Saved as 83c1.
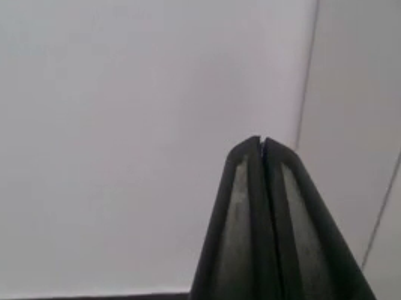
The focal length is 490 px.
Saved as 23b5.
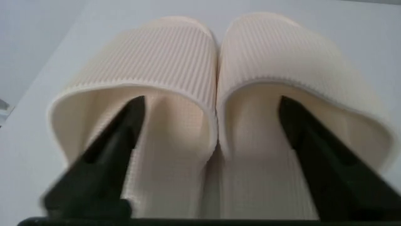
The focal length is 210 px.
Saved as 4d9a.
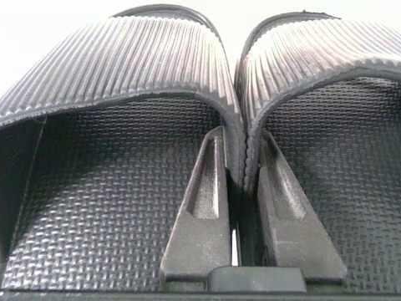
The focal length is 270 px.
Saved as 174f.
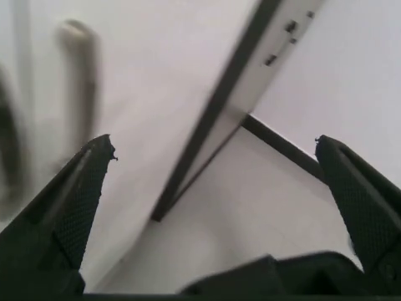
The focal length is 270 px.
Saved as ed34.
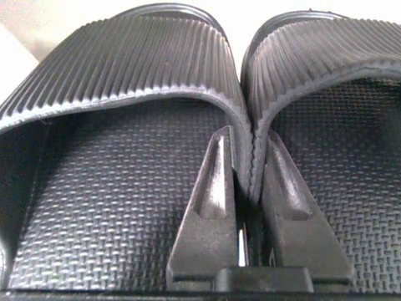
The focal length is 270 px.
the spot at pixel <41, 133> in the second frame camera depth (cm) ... 15.5
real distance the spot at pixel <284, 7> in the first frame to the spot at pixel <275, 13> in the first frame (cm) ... 1.4
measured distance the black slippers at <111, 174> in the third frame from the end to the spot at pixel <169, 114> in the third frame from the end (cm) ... 3.4
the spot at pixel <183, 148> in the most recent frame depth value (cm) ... 12.8
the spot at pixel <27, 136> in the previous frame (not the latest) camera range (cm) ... 15.2
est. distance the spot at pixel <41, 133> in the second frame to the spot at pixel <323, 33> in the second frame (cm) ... 27.7
